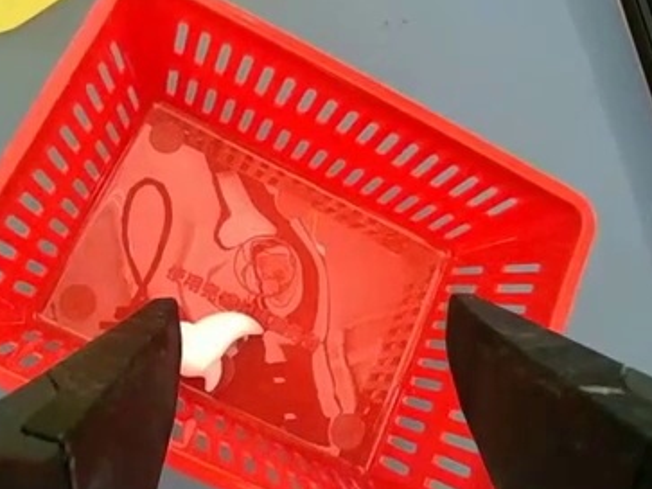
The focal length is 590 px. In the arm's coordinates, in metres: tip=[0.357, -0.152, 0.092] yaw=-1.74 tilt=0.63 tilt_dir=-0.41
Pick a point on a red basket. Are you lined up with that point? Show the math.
Red basket: at (180, 72)
Where the gripper would land if lowered vertically: (242, 356)
Offset right in the picture: about -0.024 m
Offset up in the picture: about 0.087 m
Picture right, in the arm's axes = (cos(yaw), sin(yaw)) = (cos(-1.74), sin(-1.74)) = (-0.168, -0.986)
Picture up, in the arm's axes = (-sin(yaw), cos(yaw)) = (0.986, -0.168)
Move = offset right * picture right + offset up * picture up = -0.024 * (-0.168, -0.986) + 0.087 * (0.986, -0.168) = (0.090, 0.009) m
New position = tip + move = (0.357, -0.152) + (0.090, 0.009) = (0.447, -0.143) m
Distance to move = sqrt(0.090^2 + 0.009^2) = 0.090 m
Lined up (within 0.02 m)? 0.090 >= 0.02, so no
